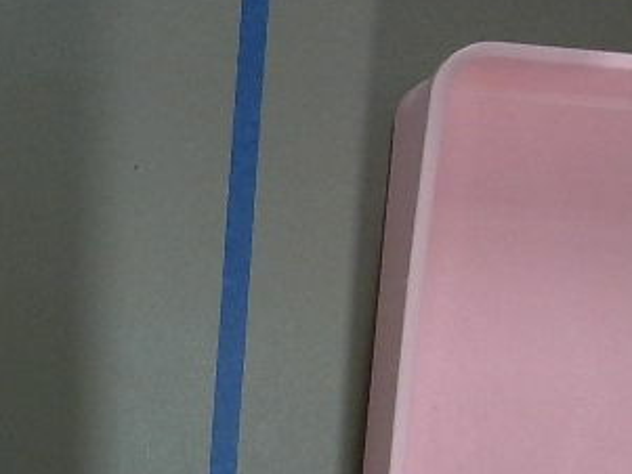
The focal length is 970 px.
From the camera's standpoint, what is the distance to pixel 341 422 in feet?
1.221

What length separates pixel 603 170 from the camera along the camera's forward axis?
0.365 metres

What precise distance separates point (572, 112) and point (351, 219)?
0.087m

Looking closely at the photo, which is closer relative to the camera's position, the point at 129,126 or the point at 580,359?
the point at 129,126

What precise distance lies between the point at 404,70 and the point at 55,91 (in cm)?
12.8

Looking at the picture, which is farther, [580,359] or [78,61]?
[580,359]

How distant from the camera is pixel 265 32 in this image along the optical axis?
0.349m

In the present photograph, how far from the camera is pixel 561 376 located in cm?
37.4

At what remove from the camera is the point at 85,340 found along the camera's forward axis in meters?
0.359

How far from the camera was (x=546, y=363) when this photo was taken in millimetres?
373

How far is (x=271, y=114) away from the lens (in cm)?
35.4

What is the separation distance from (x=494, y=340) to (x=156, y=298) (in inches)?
4.89

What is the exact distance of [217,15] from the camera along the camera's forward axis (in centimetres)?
34.7

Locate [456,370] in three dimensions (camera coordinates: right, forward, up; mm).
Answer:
(50, 371, -48)

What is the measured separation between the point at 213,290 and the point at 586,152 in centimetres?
14.4

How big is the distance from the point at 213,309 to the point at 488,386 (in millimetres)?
104

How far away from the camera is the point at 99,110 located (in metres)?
0.348

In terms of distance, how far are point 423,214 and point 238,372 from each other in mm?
134

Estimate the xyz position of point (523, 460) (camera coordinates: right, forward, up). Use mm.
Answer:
(74, 377, -81)

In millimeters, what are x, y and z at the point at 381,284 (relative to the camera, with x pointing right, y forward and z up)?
(23, 354, -16)

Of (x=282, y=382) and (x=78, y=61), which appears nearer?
(x=78, y=61)
